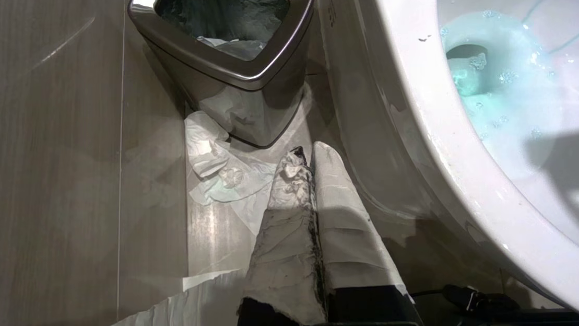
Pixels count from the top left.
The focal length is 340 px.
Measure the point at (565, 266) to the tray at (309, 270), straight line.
tray not visible
